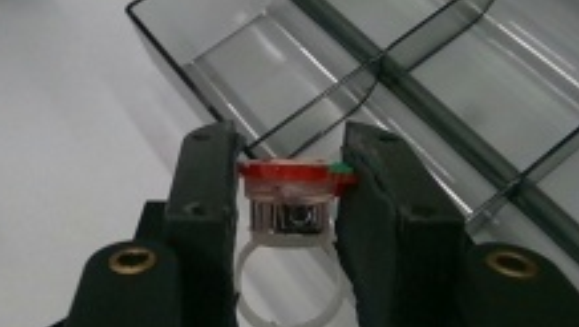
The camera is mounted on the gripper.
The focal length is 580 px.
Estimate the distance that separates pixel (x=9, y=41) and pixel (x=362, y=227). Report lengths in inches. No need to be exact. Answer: 9
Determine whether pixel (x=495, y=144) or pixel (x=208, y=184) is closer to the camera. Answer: pixel (x=208, y=184)
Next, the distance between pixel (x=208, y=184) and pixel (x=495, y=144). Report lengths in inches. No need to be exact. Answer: 6
